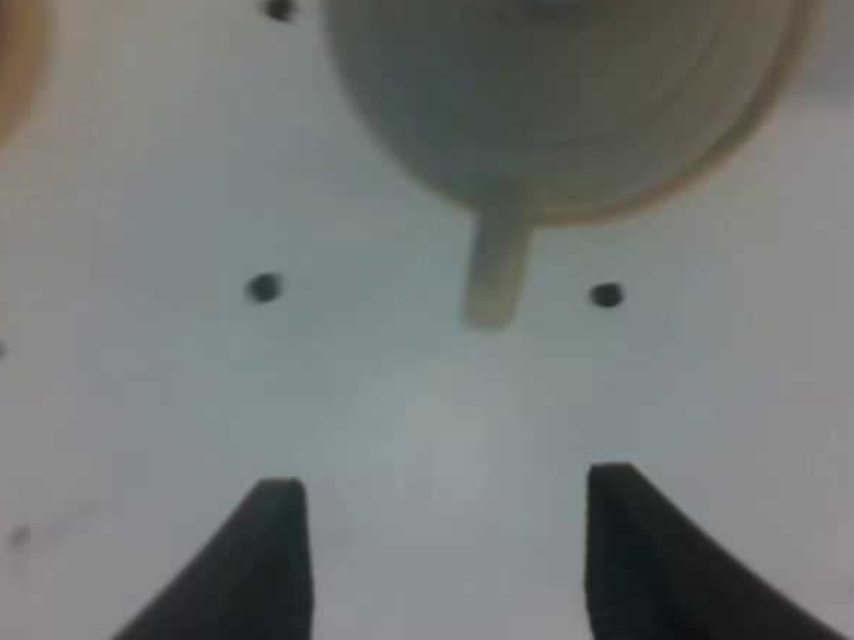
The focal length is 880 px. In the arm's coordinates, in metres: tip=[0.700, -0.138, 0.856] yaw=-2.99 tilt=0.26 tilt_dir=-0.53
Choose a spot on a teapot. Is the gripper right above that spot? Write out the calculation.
Teapot: at (553, 54)
Where the gripper would land: (506, 314)
Offset right in the image: about 0.010 m
Offset up in the image: about 0.064 m
Image right, in the arm's axes = (cos(yaw), sin(yaw)) = (cos(-2.99), sin(-2.99)) = (-0.989, -0.151)
Image up, in the arm's axes = (-sin(yaw), cos(yaw)) = (0.151, -0.989)
Move = offset right * image right + offset up * image up = 0.010 * (-0.989, -0.151) + 0.064 * (0.151, -0.989) = (0.000, -0.065) m
Goal = tip + move = (0.700, -0.138) + (0.000, -0.065) = (0.700, -0.203) m
Length of the move = sqrt(0.000^2 + (-0.065)^2) = 0.065 m
Lined up (within 0.02 m)? 0.065 >= 0.02, so no
